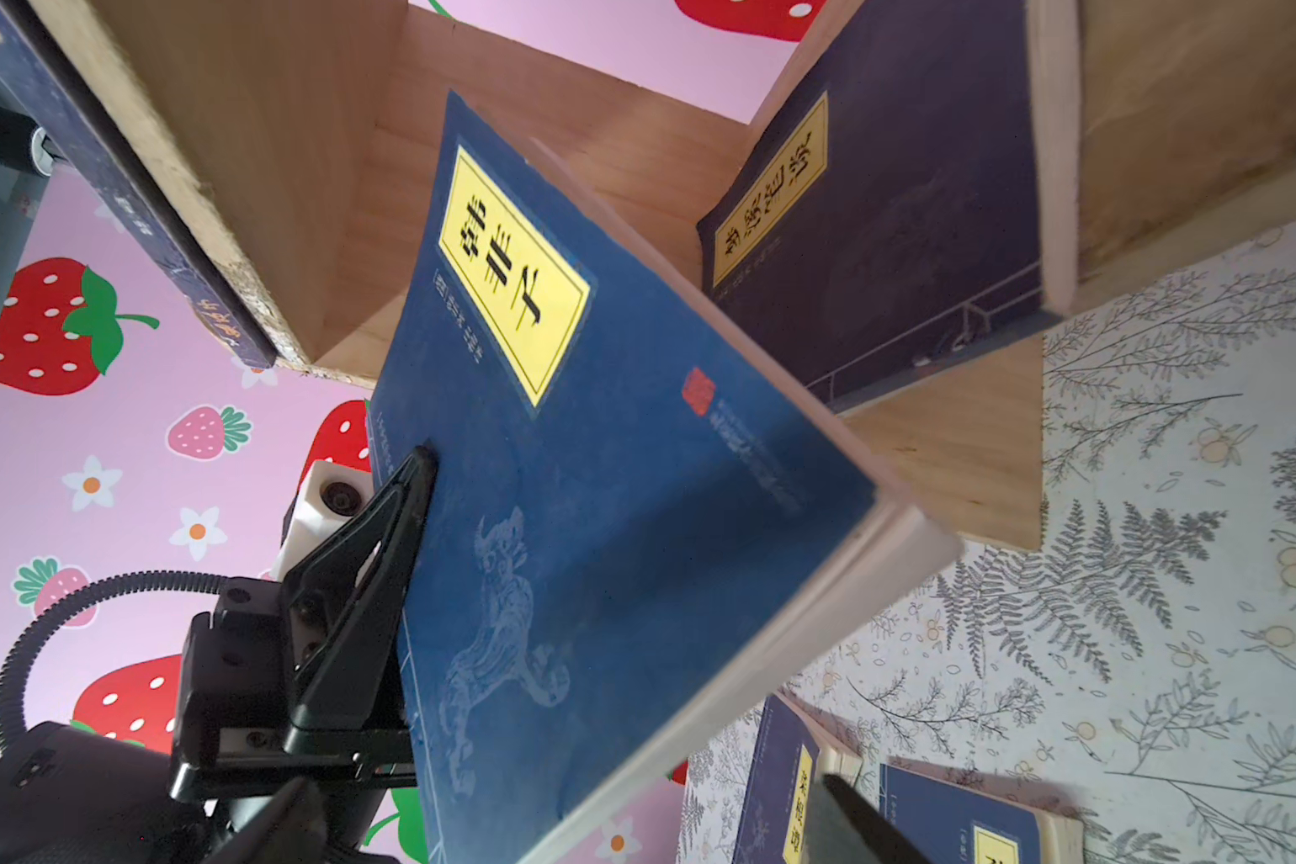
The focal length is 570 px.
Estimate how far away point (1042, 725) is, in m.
0.32
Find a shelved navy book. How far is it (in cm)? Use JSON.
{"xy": [886, 236], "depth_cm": 16.9}
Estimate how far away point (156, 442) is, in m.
0.72
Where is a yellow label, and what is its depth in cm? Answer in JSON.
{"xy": [796, 166], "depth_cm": 22.9}
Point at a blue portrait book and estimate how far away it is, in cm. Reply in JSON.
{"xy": [1004, 850], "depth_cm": 30.4}
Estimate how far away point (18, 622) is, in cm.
66.1
